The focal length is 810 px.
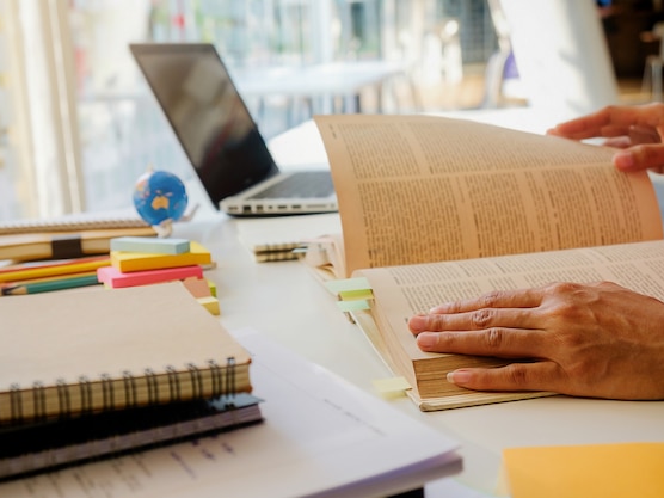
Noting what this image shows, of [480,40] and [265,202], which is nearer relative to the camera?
[265,202]

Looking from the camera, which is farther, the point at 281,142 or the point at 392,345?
the point at 281,142

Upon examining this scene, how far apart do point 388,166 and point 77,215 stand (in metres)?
0.52

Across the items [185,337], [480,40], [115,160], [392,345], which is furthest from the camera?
[480,40]

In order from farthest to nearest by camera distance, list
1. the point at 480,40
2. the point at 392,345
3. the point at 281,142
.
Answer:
the point at 480,40, the point at 281,142, the point at 392,345

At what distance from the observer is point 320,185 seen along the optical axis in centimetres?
143

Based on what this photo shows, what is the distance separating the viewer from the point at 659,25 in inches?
401

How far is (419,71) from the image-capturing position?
1033 centimetres

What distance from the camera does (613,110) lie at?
114 cm

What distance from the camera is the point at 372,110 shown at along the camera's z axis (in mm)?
8729

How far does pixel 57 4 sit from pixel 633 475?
271 cm

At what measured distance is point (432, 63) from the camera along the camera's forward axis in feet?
34.4

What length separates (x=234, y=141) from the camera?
4.62ft

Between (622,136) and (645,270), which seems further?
(622,136)

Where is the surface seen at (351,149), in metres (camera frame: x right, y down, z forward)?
(0.02, -0.11, 0.89)

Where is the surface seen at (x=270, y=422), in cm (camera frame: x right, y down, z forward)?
(-4, 10, 47)

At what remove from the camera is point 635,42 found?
1107cm

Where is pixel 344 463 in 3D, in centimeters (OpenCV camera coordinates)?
(1, 11, 41)

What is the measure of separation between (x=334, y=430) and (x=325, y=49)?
25.1 feet

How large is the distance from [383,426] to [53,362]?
0.60 feet

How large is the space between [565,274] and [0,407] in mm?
526

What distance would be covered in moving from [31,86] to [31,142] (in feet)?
0.64

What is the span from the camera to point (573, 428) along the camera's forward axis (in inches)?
21.3
